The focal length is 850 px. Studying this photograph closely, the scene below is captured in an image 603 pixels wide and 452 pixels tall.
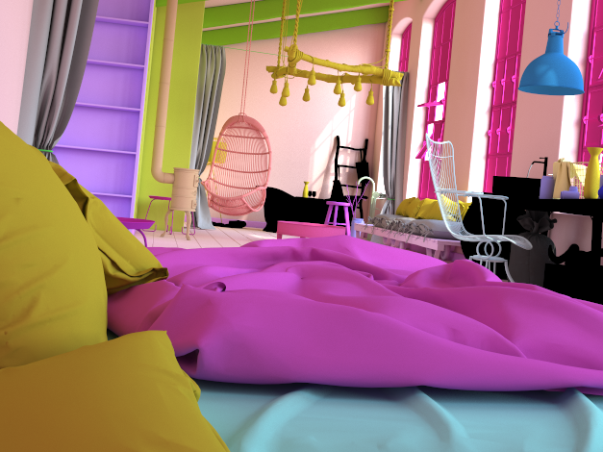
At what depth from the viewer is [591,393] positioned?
2.04 metres

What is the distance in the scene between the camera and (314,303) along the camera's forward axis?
186cm

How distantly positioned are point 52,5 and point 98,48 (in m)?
4.84

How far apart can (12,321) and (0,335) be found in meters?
0.03

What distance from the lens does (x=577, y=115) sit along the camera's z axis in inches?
321

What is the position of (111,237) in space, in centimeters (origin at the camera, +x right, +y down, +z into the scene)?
(-53, 3, 239)

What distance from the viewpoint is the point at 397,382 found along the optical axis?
5.97 feet

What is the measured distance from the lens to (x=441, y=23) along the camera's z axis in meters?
12.6

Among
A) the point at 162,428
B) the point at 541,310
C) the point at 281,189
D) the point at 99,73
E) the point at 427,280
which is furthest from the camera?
the point at 281,189

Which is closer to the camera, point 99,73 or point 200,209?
point 99,73

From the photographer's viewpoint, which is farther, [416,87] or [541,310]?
[416,87]

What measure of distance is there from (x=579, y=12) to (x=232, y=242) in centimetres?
465

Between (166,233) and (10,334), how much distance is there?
9.42 metres

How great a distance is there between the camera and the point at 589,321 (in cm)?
211

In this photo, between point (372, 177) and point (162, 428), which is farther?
point (372, 177)

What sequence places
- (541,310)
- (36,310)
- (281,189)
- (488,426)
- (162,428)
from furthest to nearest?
(281,189) → (541,310) → (488,426) → (36,310) → (162,428)

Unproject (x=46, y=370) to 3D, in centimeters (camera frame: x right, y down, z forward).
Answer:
(-41, 23, 139)

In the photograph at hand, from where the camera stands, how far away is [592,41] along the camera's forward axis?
806 cm

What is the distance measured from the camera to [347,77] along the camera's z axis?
1084 centimetres

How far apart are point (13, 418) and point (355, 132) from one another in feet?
46.0

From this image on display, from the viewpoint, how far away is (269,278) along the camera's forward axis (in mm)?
2392

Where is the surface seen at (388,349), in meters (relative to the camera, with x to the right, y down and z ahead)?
(0.18, 0.26, 1.83)

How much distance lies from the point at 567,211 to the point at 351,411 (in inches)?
201
